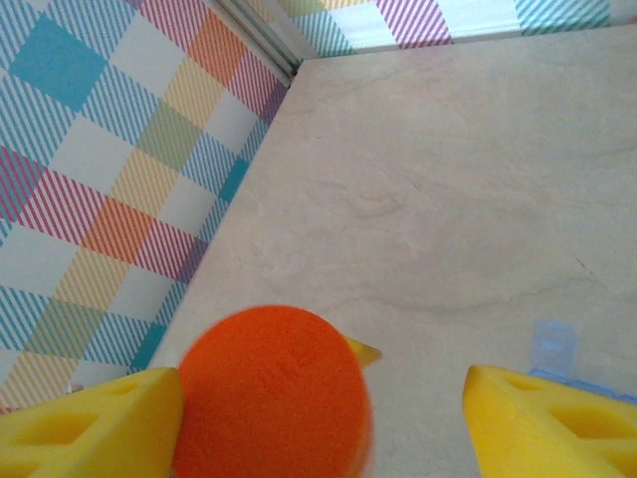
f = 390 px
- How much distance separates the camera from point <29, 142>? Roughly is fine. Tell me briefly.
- It's roughly 52 cm from the lens.
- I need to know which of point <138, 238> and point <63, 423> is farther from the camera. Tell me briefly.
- Point <138, 238> is deeper.
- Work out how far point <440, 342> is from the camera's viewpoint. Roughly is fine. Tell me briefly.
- It's 38 cm away.
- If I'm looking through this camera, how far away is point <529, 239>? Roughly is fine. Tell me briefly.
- Roughly 37 cm from the viewpoint.
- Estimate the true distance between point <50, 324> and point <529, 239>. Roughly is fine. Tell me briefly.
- About 66 cm, straight-line.
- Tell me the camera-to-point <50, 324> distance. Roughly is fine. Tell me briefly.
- Estimated at 59 cm.
